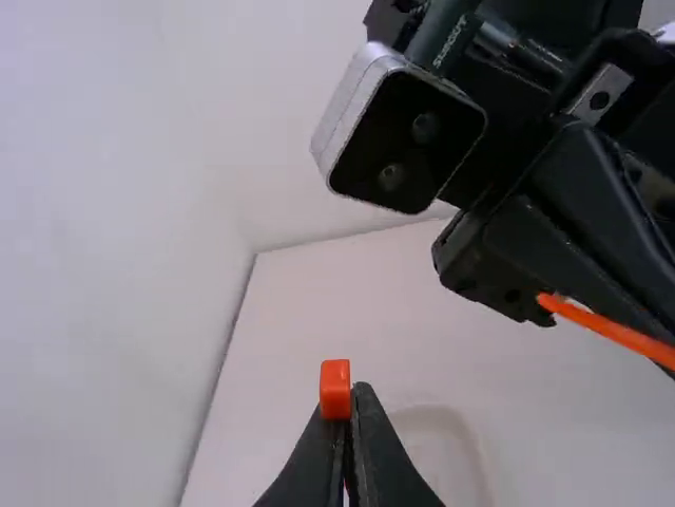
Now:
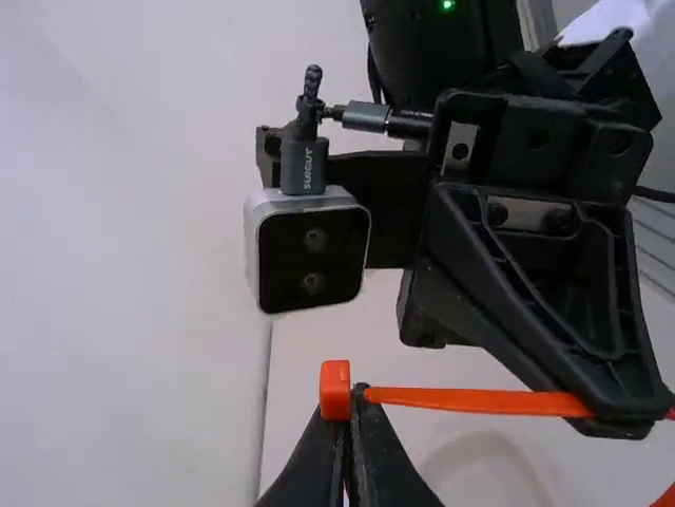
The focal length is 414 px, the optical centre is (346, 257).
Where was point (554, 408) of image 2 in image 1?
moved
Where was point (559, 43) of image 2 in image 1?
[659, 38]
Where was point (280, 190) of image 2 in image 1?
moved
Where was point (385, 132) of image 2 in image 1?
moved
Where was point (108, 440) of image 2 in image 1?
[76, 323]
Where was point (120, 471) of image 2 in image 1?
[83, 355]
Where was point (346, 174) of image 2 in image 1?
moved
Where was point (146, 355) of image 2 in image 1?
[128, 251]
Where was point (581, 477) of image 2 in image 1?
[517, 466]
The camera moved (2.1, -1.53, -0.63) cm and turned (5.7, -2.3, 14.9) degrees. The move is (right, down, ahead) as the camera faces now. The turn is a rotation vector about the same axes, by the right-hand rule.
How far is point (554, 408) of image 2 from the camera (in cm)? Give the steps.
Same point in image 1: it moved, so can't triangulate
Estimated depth ≈ 8.7 cm
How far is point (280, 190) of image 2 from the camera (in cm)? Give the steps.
Same point in image 1: it moved, so can't triangulate
Estimated depth ≈ 14.6 cm
